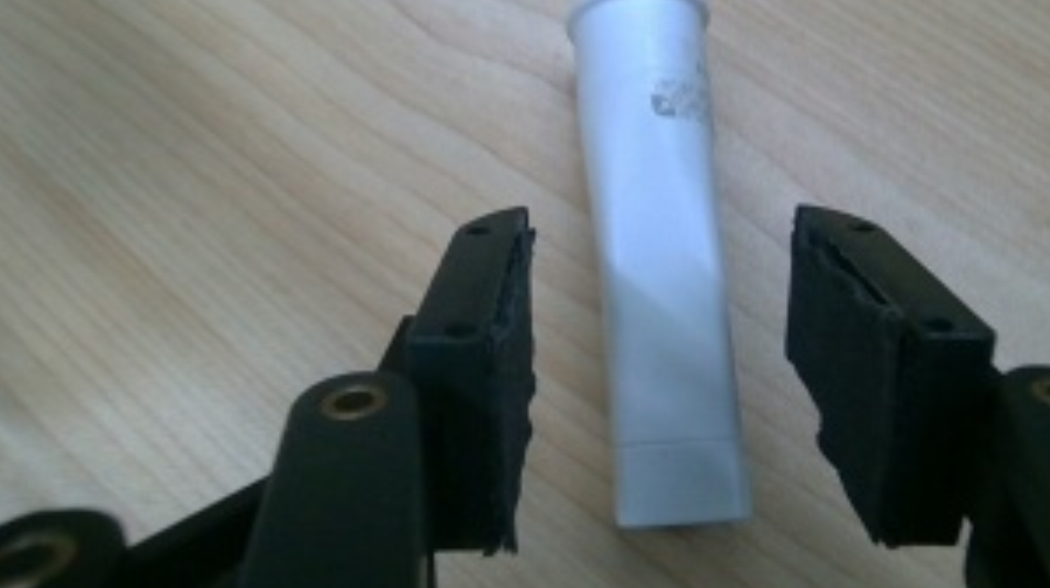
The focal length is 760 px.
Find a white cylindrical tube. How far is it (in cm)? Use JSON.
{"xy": [638, 26], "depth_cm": 12.9}
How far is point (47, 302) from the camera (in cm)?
13.6
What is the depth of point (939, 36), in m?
0.159
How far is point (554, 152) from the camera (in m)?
0.148
